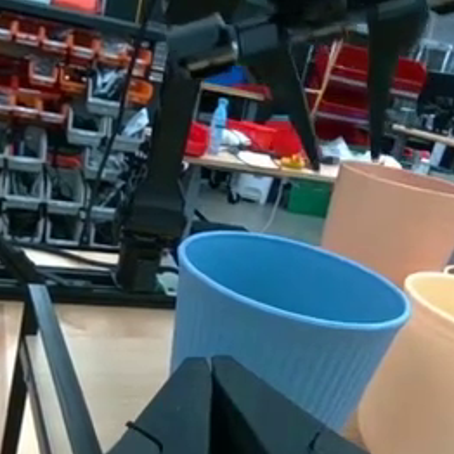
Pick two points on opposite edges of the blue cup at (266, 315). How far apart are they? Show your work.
Real size ~ 6.7 cm
Endpoints: (179, 284), (381, 358)
Apparent size = sqrt((381 - 179)**2 + (358 - 284)**2) = 215 px
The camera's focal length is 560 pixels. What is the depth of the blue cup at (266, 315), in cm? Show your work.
Depth = focal length * real size / apparent size = 560 * 6.7 / 215 = 17.5 cm
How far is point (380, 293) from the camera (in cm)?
20.7
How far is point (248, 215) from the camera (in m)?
4.232
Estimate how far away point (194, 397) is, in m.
0.083
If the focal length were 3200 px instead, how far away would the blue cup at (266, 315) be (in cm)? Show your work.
Depth = focal length * real size / apparent size = 3200 * 6.7 / 215 = 99.7 cm
